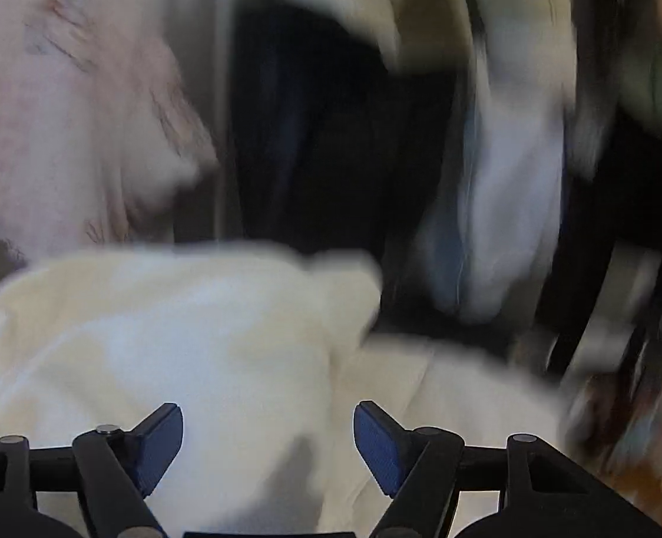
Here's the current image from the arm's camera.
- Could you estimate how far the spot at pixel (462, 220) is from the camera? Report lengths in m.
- roughly 0.708m
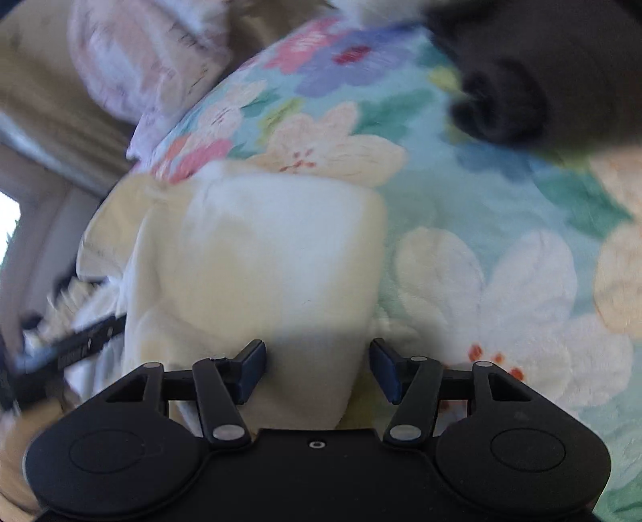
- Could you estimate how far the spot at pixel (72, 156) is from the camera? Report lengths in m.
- roughly 0.830m
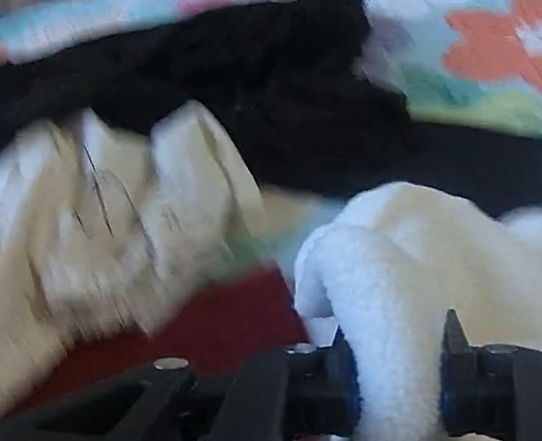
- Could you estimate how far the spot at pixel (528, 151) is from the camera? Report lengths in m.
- roughly 0.292m
